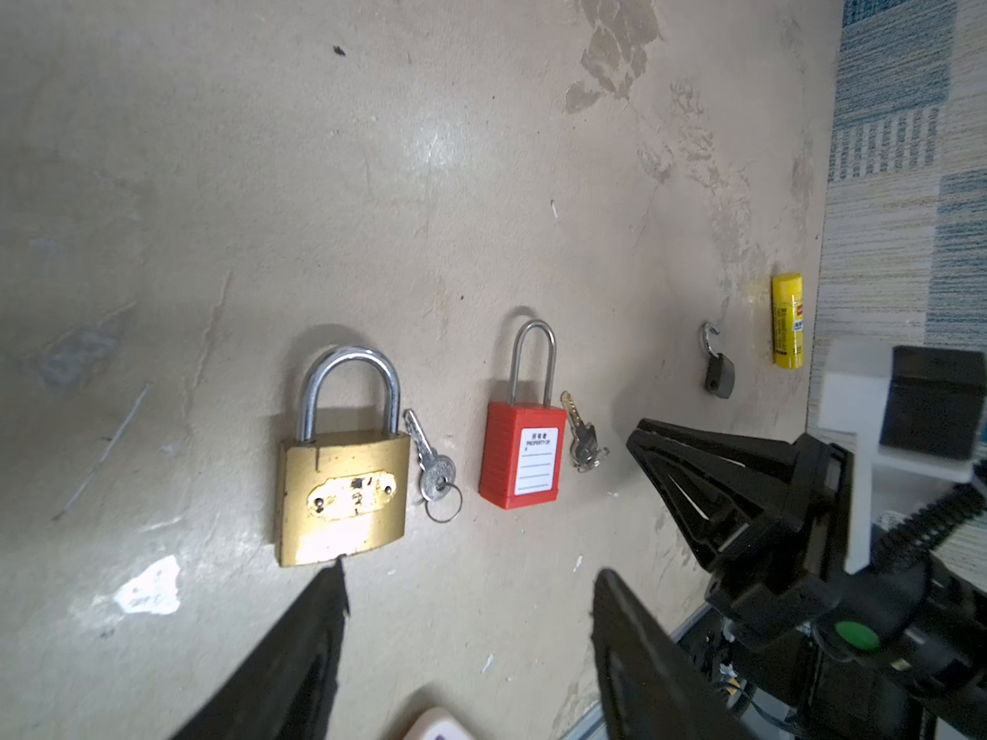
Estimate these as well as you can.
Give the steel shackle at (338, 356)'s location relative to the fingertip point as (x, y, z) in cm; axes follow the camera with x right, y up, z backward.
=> (-4.6, 5.1, -5.4)
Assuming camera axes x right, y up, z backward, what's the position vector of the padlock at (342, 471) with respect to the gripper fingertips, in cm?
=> (-4.4, 1.3, -5.2)
